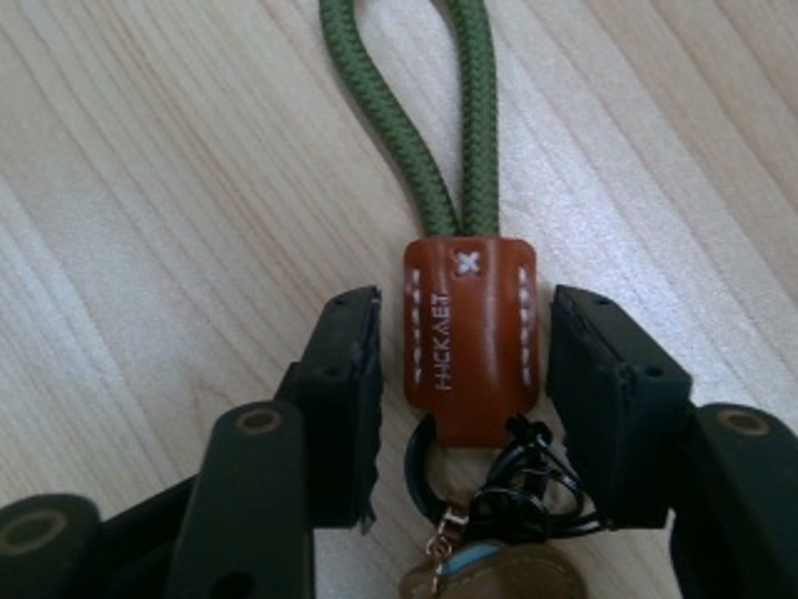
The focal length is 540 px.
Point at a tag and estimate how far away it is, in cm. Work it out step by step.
Pixel: (470, 303)
Opposite edges: (472, 238), (472, 445)
Apparent span = 445 - 238 = 207 px
Physical span ≈ 3.8 cm
Depth = focal length × physical span / apparent span = 540 × 3.8 / 207 = 9.9 cm
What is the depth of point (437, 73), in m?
0.111
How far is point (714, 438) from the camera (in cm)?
6.4
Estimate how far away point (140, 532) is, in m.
0.061
